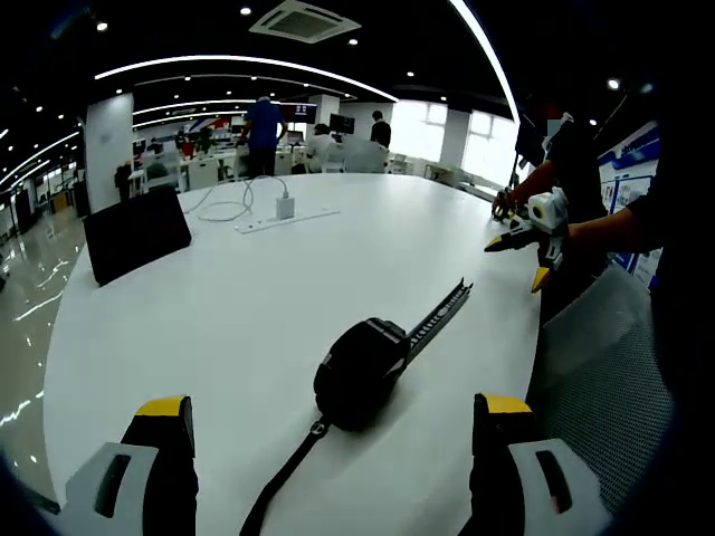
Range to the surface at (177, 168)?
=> The camera is 206.7 cm from the surface at (177, 168).
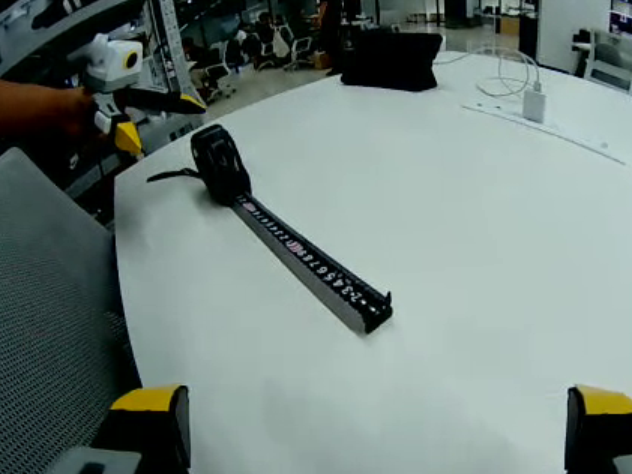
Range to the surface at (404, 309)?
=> The camera is 21.2 cm from the surface at (404, 309).
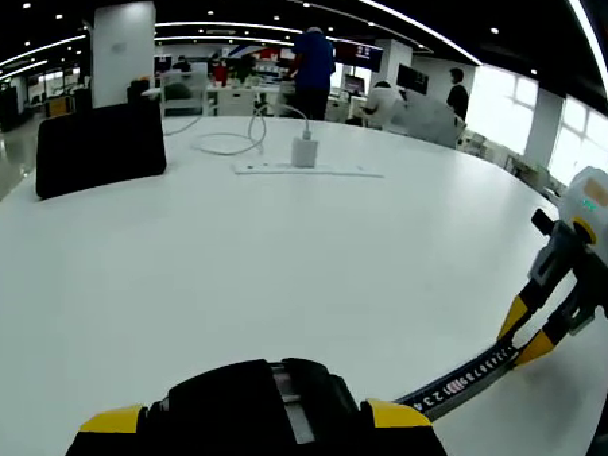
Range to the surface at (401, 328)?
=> The camera is 21.7 cm from the surface at (401, 328).
